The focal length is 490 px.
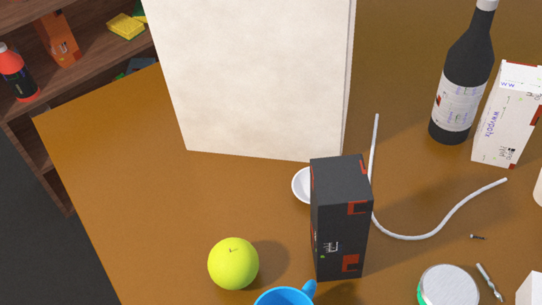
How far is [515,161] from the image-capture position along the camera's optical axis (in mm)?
883

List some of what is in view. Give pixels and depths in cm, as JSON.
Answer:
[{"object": "box", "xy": [509, 114], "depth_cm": 81.1}, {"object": "bottle", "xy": [464, 78], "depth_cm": 82.1}]

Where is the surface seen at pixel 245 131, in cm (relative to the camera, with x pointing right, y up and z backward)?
(-4.6, 3.8, -90.7)

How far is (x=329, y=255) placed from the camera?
28.32 inches

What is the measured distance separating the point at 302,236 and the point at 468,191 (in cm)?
30.8

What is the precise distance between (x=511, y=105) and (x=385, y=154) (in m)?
0.237

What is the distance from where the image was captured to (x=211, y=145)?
95.8cm

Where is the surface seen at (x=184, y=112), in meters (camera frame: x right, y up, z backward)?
(-0.158, 0.073, -0.897)

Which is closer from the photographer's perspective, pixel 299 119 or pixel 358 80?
pixel 299 119

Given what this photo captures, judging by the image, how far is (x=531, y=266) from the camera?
0.779 m

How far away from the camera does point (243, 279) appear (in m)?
0.743

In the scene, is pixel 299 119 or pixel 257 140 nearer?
pixel 299 119

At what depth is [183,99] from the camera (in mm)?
871

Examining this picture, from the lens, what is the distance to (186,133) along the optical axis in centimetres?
94.3

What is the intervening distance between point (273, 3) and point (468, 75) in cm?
35.5

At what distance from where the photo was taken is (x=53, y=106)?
1.764 meters

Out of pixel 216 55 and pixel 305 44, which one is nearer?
pixel 305 44

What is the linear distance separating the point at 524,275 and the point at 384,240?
0.716ft
